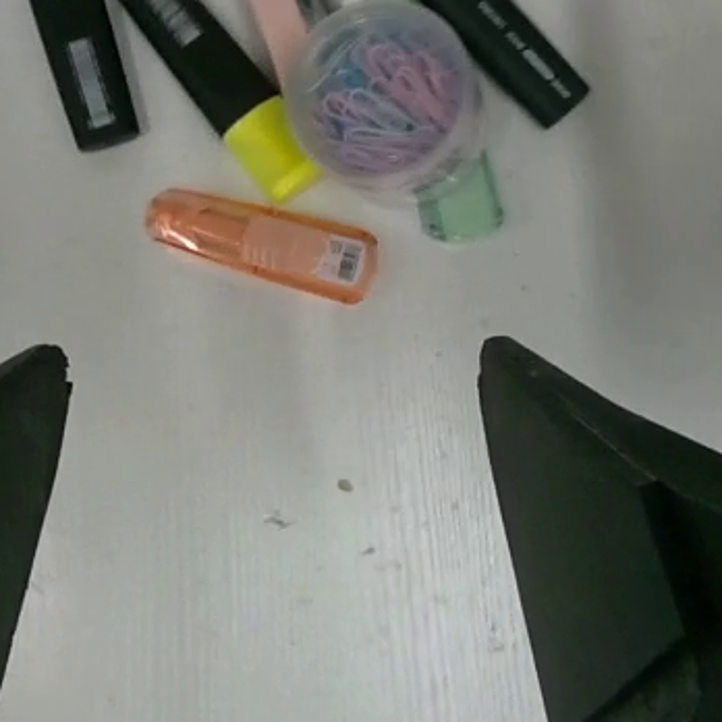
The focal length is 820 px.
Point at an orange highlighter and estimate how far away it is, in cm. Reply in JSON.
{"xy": [322, 258], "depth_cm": 29.1}
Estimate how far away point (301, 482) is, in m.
0.29
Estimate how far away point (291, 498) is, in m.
0.29
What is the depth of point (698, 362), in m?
0.30
